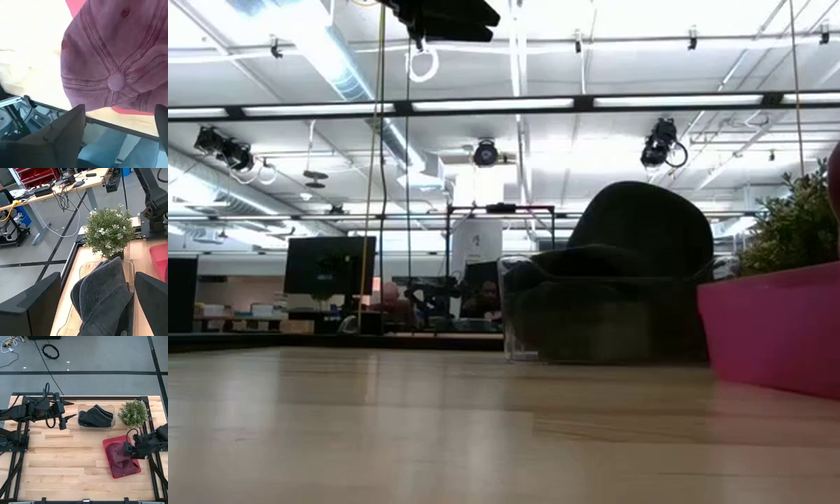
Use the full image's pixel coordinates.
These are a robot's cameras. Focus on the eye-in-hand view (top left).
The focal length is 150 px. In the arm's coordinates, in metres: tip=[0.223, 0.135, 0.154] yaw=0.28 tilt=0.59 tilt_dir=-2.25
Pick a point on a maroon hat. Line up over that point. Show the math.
Maroon hat: at (145, 56)
Spot straight below the gripper: (137, 85)
Error right in the image ~ 0.001 m
Error up in the image ~ 0.025 m
Image right, in the arm's axes = (cos(yaw), sin(yaw)) = (cos(0.28), sin(0.28)) = (0.961, 0.276)
Image up, in the arm's axes = (-sin(yaw), cos(yaw)) = (-0.276, 0.961)
Move = error right * image right + error up * image up = 0.001 * (0.961, 0.276) + 0.025 * (-0.276, 0.961) = (-0.006, 0.024) m
Target = tip + move = (0.223, 0.135) + (-0.006, 0.024) = (0.217, 0.159) m
Distance to move = sqrt((-0.006)**2 + 0.024**2) = 0.025 m
Lined up already (within 0.02 m)? 0.025 >= 0.02, so no
